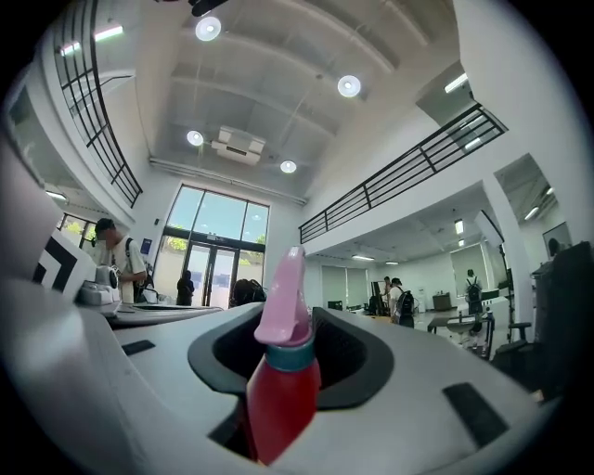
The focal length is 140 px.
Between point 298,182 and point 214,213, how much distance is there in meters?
3.061

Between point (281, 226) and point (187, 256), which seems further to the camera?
point (281, 226)

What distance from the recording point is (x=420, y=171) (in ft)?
5.139

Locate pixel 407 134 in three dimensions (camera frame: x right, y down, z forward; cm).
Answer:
(198.8, -184.4, 176.3)

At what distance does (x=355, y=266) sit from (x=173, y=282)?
6.070 metres

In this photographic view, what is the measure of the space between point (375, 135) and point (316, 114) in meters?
1.612

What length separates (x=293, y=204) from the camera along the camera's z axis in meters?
4.813

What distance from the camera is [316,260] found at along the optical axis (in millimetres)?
4586

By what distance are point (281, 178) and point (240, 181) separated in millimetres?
1526

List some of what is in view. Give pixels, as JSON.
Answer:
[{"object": "spray bottle", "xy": [281, 395]}]

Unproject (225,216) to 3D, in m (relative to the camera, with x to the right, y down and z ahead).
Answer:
(-2.073, -0.635, 3.814)

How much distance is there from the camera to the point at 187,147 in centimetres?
327.7

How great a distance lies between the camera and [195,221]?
335.7cm

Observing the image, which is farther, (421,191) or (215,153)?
(215,153)

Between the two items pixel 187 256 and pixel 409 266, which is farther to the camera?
pixel 409 266

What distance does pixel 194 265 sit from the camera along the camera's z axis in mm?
3073

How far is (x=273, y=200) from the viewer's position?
449.1 centimetres

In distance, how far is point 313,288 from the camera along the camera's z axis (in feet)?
13.755
